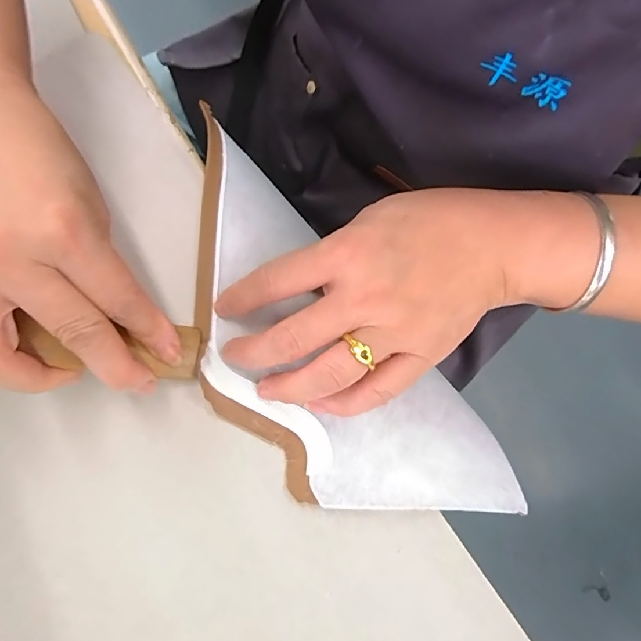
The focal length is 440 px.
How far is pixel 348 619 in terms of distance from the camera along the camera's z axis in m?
0.20

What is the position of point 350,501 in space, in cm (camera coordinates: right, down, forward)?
(1.4, 8.4, 20.6)

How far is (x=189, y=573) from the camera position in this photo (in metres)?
0.21

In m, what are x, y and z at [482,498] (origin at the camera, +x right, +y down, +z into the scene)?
(0.078, 0.085, 0.212)

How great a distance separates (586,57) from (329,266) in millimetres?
130

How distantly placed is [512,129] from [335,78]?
0.15 meters

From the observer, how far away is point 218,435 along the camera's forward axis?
22.2 centimetres

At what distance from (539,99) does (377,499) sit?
0.20 metres

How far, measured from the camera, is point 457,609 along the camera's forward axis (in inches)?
8.04

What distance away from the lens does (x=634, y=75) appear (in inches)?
6.56

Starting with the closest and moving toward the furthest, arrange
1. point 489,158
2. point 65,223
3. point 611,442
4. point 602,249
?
point 65,223
point 602,249
point 489,158
point 611,442

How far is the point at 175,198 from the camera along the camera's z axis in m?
0.26

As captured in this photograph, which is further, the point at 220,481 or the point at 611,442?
the point at 611,442

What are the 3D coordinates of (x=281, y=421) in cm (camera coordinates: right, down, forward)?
(-2.0, 5.0, 22.2)

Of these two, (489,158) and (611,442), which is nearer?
(489,158)

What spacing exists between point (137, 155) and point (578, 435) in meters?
1.12

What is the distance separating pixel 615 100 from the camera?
17.8 cm

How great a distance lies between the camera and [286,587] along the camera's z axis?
0.673 feet

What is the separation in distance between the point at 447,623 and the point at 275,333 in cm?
15.5

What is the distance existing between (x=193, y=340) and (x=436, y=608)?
0.17m

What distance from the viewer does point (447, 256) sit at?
196mm

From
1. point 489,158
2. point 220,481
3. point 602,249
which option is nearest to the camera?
point 602,249
